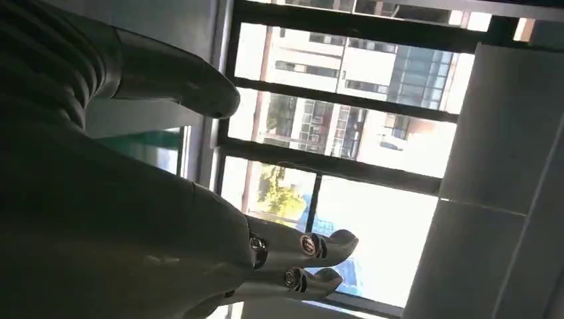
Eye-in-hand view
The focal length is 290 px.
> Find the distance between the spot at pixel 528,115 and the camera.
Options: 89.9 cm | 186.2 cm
186.2 cm
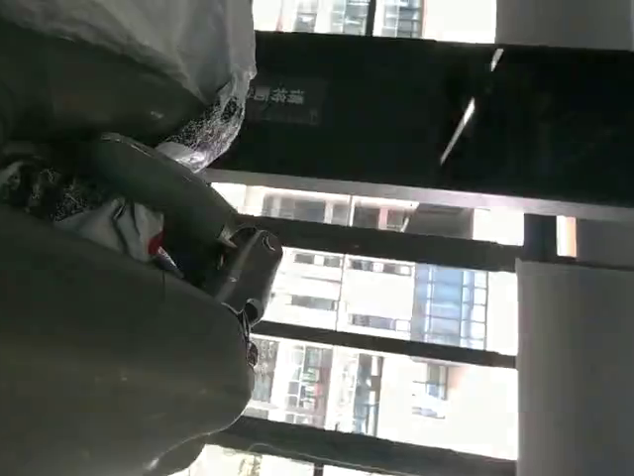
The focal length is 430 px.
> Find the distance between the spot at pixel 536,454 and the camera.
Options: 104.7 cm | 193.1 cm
193.1 cm
